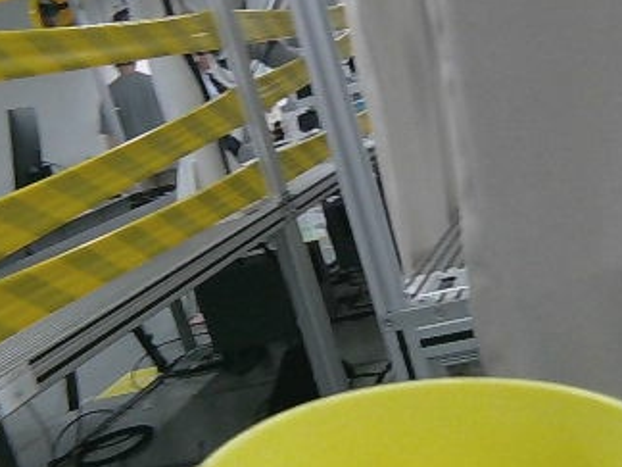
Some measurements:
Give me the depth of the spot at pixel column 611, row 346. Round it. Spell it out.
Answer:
Thirty-five inches
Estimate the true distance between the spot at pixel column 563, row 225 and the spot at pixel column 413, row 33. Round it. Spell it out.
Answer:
Seventeen inches
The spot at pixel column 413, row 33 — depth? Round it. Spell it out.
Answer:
Forty-seven inches
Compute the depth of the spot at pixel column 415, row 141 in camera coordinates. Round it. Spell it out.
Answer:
Forty-six inches
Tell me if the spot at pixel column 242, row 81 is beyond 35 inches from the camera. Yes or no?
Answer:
Yes
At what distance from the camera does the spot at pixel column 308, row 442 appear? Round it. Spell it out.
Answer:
Five inches
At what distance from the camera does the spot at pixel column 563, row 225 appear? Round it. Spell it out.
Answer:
Thirty-four inches
